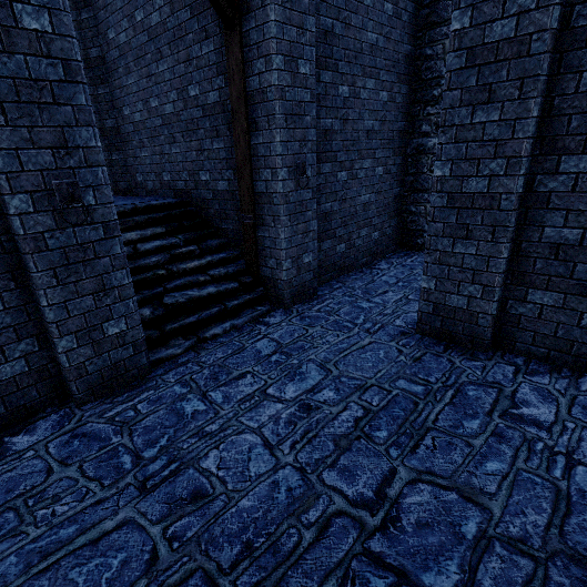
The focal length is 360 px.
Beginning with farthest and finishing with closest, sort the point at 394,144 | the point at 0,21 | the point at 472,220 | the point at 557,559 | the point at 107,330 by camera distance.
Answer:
the point at 394,144 → the point at 472,220 → the point at 107,330 → the point at 0,21 → the point at 557,559

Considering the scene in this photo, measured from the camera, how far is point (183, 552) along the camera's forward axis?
244 cm

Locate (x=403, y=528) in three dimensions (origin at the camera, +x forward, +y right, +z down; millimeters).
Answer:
(2617, 815, 1773)

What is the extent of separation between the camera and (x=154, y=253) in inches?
258

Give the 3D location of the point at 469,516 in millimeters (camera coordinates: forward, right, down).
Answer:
(2711, 1340, 1717)

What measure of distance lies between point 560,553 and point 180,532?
8.90 feet

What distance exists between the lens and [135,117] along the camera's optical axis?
8391 millimetres

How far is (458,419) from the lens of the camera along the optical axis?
3728 mm

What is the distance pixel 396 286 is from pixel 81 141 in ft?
19.7

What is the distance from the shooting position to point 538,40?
3.82 metres

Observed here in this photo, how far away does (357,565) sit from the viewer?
93.2 inches

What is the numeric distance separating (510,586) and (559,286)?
337 centimetres

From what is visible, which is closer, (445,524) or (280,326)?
(445,524)

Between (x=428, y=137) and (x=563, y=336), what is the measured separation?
246 inches

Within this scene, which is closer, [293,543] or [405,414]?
[293,543]

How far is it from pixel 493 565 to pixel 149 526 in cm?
250

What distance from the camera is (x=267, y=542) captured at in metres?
2.51

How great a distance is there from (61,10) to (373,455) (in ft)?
16.4

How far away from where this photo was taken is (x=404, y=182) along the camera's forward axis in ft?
31.9

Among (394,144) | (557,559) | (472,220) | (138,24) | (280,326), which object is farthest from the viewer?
(394,144)

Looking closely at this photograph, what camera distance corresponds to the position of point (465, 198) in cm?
461

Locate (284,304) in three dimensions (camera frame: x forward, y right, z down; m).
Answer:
(6.59, -0.19, 0.23)

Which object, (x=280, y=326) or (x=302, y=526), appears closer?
(x=302, y=526)
